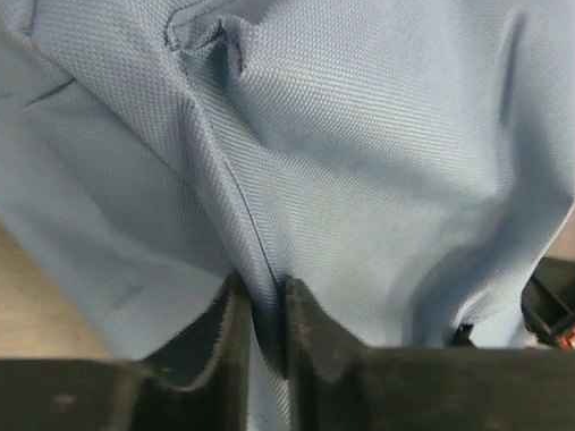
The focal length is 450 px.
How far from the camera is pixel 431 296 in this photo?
20.1cm

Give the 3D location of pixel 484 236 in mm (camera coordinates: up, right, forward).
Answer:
(-9, 87, 197)

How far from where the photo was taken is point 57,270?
0.565 ft

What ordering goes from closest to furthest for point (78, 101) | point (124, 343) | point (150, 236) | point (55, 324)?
point (78, 101), point (150, 236), point (124, 343), point (55, 324)

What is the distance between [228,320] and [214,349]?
1.8 centimetres

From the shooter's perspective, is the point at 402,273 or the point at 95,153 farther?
the point at 402,273

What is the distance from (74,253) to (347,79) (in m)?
0.118

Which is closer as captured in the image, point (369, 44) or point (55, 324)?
point (369, 44)

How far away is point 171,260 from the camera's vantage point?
0.158m

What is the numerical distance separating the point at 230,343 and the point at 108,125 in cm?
7.5

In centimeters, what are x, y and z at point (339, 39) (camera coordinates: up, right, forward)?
(5.1, 1.5, 13.2)

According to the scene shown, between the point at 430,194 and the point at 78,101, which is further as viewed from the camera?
the point at 430,194

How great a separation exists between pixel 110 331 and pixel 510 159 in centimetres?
18.3

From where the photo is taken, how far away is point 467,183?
0.573 feet

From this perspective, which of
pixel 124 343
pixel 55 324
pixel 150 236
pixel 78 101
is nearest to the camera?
pixel 78 101

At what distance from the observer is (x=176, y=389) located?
4.1 cm

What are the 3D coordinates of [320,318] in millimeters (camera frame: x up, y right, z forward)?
(-24, 8, 105)

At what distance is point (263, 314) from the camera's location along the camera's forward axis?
0.131 meters

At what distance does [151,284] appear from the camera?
16.6 centimetres

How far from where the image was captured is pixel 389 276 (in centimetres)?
18.5

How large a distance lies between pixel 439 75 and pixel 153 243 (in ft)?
0.385

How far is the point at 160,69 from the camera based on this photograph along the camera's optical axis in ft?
0.359
